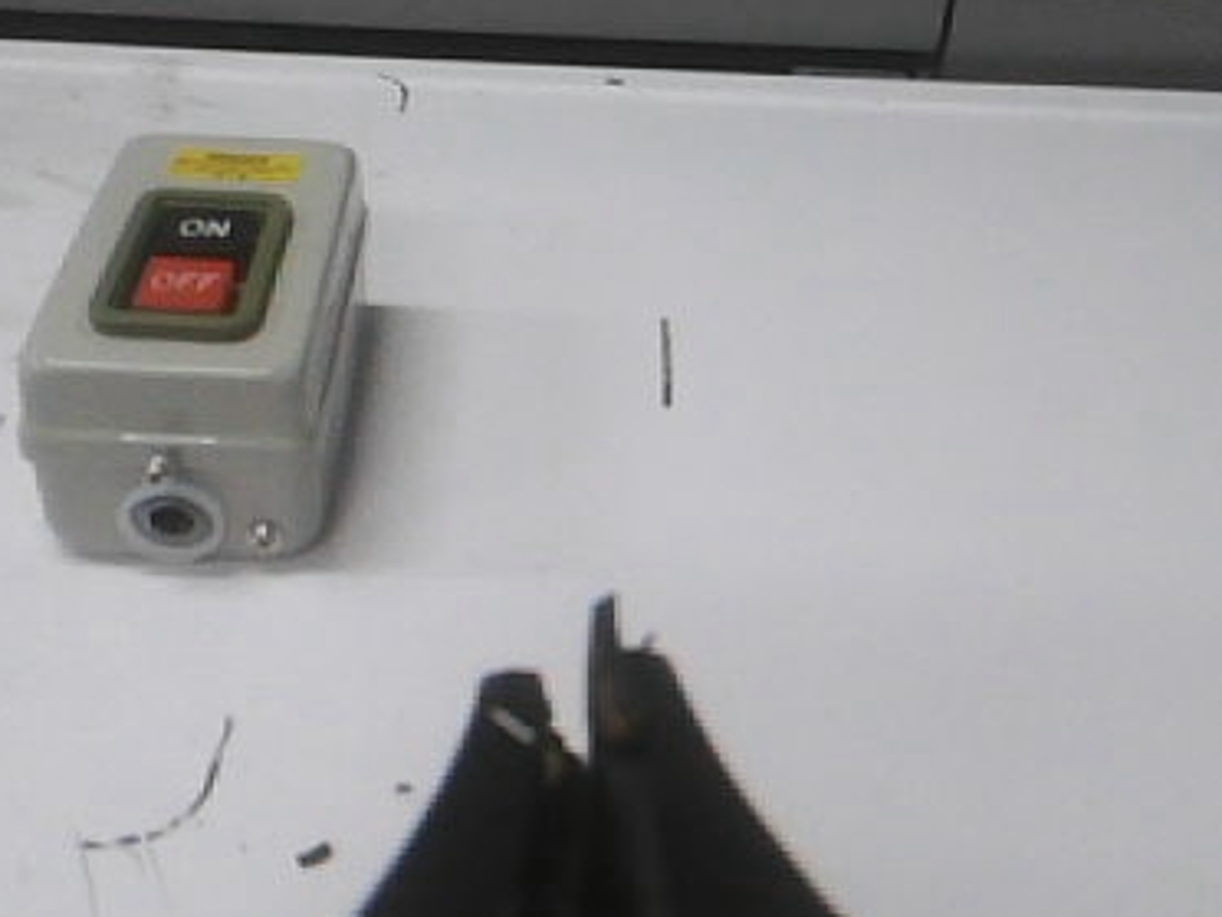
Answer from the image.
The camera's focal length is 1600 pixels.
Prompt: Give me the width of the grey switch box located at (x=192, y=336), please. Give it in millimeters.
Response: 68

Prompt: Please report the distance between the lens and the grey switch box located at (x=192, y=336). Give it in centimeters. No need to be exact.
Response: 31

